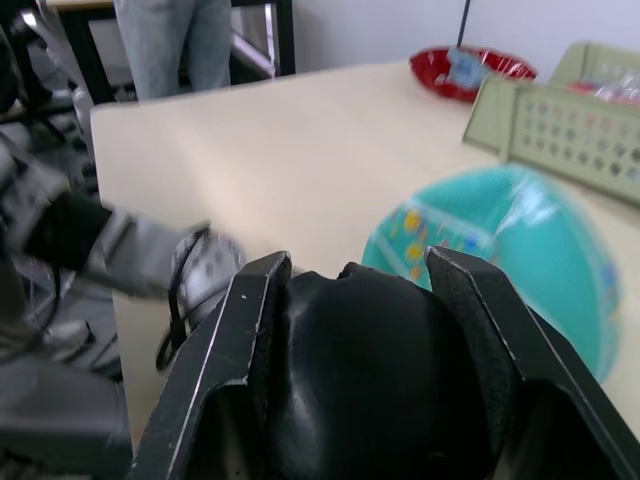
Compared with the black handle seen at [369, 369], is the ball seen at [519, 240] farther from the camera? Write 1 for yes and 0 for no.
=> 1
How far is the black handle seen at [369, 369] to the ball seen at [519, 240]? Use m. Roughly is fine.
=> 0.19 m
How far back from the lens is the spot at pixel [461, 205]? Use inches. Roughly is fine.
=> 10 in
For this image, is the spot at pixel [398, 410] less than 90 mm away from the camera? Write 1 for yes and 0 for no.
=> 1
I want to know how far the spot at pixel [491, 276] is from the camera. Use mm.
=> 73 mm
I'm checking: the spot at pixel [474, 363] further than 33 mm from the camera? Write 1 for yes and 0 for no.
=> 1
